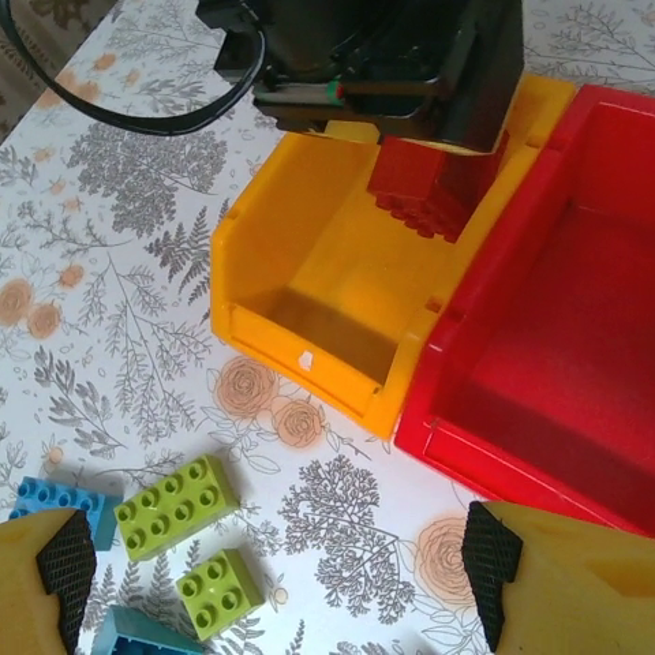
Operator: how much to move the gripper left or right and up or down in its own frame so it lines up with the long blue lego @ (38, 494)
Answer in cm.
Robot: 14.0 cm to the left, 15.4 cm down
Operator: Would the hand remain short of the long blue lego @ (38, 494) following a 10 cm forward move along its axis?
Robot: Yep
